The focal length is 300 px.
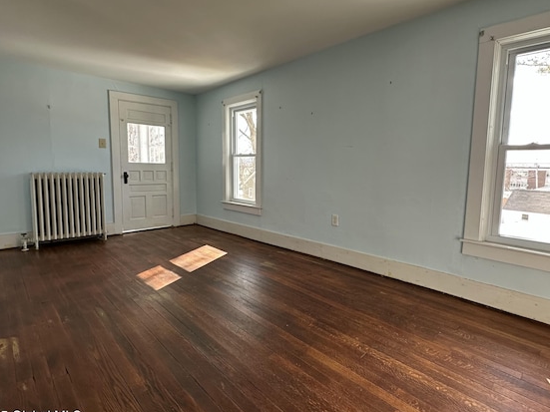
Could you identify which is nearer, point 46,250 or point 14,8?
point 14,8

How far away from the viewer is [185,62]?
383cm

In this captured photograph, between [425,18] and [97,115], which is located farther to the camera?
[97,115]

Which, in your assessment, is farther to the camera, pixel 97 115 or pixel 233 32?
pixel 97 115

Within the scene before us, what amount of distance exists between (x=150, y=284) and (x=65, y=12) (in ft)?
8.22

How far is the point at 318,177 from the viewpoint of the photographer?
11.9 ft

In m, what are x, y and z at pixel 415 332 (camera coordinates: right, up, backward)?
(0.97, -0.87, -2.04)

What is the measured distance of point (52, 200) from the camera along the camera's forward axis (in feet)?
13.8

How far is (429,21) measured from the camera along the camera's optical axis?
256 cm

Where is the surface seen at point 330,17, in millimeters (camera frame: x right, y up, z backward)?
(509, 1712, -2653)

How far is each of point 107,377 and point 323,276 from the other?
2.01 meters

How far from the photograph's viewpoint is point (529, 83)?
85.0 inches

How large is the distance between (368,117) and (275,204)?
178cm

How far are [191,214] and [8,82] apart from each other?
3.20 m

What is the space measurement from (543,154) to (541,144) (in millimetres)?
77

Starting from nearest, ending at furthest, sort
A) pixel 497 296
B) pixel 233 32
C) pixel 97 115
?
pixel 497 296, pixel 233 32, pixel 97 115

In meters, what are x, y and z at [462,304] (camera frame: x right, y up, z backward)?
(1.56, -0.82, -2.44)

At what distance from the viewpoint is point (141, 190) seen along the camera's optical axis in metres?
5.22

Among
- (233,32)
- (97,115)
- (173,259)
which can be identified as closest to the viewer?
(233,32)

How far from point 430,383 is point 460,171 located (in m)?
1.71

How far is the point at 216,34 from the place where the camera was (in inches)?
119

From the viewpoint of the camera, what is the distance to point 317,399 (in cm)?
146

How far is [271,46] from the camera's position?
10.9 feet
